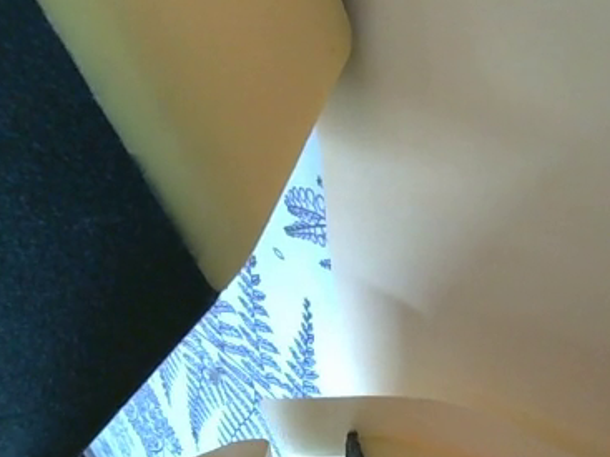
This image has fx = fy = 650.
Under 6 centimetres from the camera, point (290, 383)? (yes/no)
no
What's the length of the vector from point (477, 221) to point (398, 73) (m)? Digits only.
0.021
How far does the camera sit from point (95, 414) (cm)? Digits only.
6.4
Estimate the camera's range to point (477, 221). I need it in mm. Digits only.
78
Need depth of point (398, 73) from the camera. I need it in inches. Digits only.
3.2
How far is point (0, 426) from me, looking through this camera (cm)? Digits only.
6.1
